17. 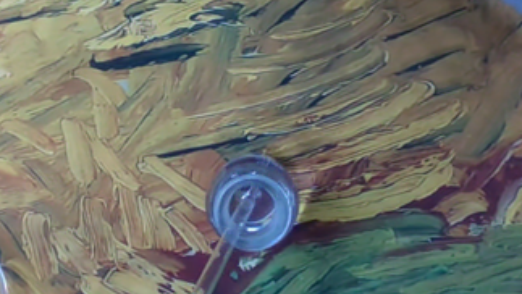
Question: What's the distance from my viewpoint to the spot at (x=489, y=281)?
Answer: about 41.0 centimeters

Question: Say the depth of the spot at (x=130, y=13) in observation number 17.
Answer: about 39.9 centimeters

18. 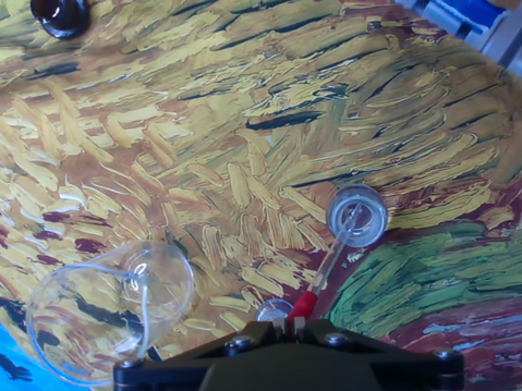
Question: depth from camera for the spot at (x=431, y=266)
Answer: about 39.6 centimeters

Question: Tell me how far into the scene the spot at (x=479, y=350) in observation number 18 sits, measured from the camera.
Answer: about 39.5 centimeters

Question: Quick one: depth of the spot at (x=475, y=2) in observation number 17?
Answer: about 40.0 centimeters

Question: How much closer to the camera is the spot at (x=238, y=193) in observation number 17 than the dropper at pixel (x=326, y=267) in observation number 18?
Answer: 7.3 centimeters

